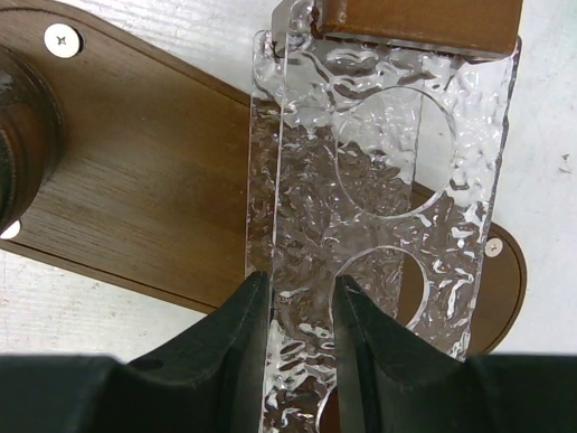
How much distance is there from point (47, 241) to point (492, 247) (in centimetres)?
21.6

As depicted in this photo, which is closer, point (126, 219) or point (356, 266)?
point (356, 266)

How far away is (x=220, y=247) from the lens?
202 millimetres

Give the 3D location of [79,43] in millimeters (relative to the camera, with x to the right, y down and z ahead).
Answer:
(-77, -64, 166)

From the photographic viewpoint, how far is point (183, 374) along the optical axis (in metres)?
0.066

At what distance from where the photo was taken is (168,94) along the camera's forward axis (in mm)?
179

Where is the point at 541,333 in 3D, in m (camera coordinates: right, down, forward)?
(0.179, 0.083, 0.299)

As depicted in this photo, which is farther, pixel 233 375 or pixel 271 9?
pixel 271 9

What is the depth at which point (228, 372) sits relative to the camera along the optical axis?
73 mm

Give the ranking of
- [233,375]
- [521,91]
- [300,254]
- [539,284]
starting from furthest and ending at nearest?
1. [539,284]
2. [521,91]
3. [300,254]
4. [233,375]

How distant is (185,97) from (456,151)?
107 mm

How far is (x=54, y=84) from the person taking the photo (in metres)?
0.169

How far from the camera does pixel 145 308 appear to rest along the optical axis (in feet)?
0.762

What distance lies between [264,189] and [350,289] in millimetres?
71

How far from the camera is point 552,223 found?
0.893 feet

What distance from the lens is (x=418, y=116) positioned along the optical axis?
131 millimetres

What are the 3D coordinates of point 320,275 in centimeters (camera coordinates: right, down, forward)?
(1.0, 1.9, 13.7)

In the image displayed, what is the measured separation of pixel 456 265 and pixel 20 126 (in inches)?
5.43

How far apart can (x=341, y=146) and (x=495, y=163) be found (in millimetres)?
53

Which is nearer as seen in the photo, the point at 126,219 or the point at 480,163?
the point at 480,163

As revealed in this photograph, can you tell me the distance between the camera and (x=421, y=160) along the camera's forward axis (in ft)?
0.443

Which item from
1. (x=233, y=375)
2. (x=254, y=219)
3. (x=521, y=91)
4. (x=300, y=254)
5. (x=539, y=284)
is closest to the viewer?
(x=233, y=375)

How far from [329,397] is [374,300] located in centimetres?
3.7
